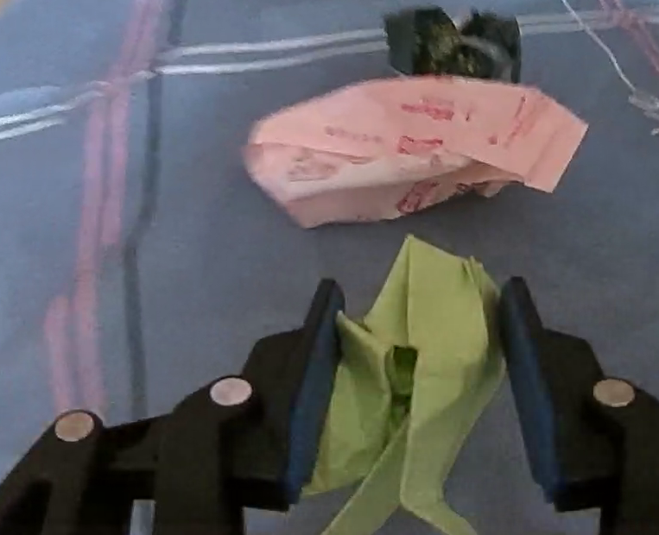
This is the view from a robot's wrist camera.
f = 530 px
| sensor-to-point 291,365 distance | 0.093 m |
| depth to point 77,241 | 0.246 m |
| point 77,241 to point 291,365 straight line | 0.197 m |
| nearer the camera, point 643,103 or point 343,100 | point 343,100 |
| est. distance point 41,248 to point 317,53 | 0.196 m |
